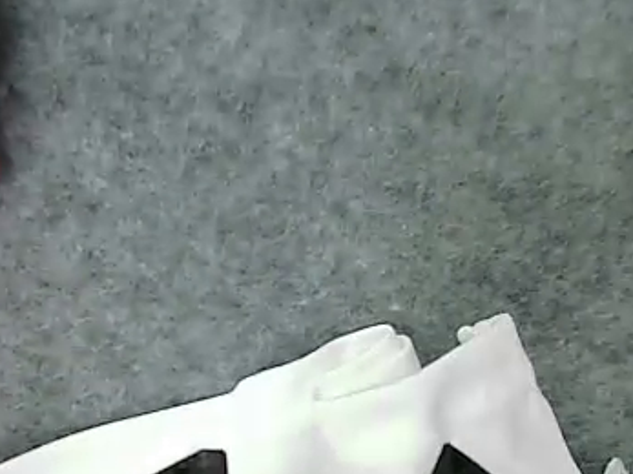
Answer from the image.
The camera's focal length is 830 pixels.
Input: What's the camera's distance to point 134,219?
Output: about 7.6 in
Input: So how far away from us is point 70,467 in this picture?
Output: about 7.9 in
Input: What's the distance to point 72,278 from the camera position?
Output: about 7.7 in
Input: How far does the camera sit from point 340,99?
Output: about 7.4 in
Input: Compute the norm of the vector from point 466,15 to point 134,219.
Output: about 3.4 in
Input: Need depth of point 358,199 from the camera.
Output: about 7.7 in
